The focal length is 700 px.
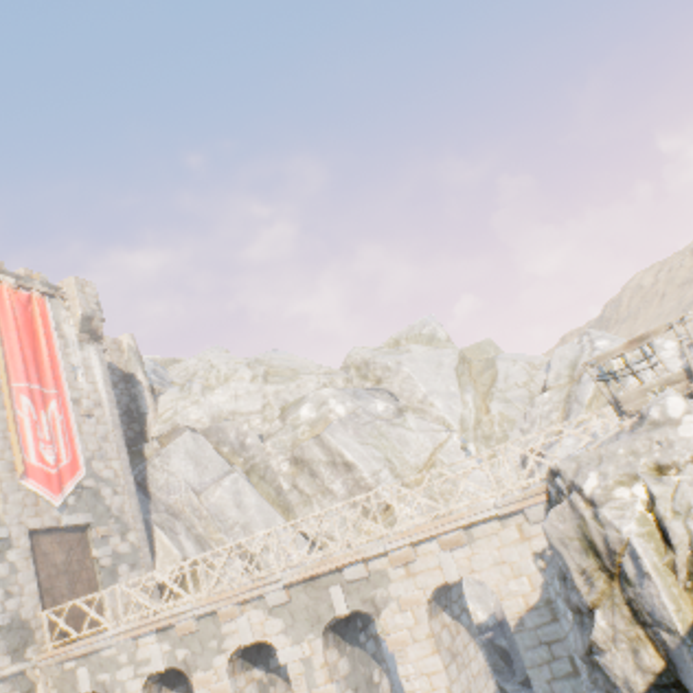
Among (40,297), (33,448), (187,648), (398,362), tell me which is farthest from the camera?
(398,362)

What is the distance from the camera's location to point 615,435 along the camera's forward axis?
9.10 meters

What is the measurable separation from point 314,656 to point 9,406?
13.8 m

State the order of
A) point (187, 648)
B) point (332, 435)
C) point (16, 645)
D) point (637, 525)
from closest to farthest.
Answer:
point (637, 525) < point (187, 648) < point (16, 645) < point (332, 435)

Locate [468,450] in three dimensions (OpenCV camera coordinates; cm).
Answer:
(614, 538, 3678)

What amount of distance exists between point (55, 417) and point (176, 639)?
34.5 feet

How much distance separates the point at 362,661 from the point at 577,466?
13806 millimetres

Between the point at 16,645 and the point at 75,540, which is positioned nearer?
the point at 16,645

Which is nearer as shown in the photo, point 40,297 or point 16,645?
point 16,645

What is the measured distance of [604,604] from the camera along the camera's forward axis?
8611 mm

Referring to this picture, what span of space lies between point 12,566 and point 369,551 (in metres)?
12.2

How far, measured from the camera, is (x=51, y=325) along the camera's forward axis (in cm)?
2825

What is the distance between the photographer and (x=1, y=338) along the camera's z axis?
2536 centimetres

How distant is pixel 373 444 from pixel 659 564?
2992cm

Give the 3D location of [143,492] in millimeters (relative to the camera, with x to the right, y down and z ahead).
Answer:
(-9460, 6744, 32115)

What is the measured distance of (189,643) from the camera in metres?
19.9

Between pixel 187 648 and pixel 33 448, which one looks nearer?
pixel 187 648

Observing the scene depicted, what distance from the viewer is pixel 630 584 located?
801 cm

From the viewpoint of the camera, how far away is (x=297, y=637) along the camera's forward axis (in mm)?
18745

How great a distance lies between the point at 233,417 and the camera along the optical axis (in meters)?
38.9

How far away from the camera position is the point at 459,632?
1943 centimetres

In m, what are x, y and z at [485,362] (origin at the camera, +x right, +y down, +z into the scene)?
(8.40, 1.02, 43.75)

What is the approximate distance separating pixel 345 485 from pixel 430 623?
18.3m
